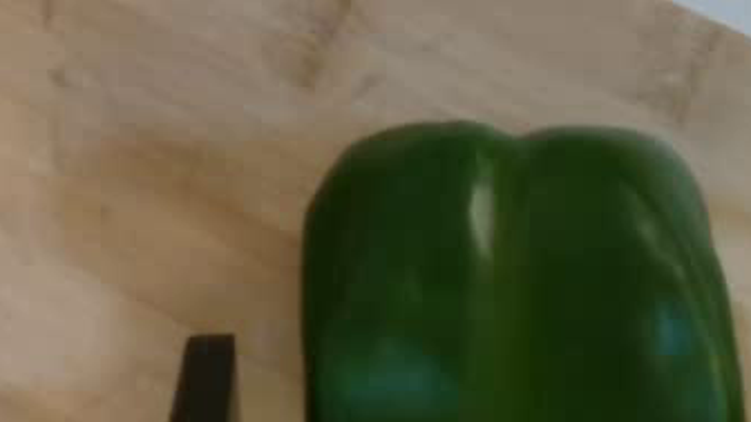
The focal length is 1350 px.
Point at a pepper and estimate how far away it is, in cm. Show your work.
Position in the image: (526, 373)
Opposite edges: (308, 363), (734, 347)
Span in pixels = √((734 - 308)² + (363 - 347)²) = 426 px
Physical span ≈ 6.0 cm
Depth = focal length × physical span / span in pixels = 1350 × 6.0 / 426 = 19.0 cm
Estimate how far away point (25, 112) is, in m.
0.252
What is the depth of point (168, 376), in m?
0.244
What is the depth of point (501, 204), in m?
0.192
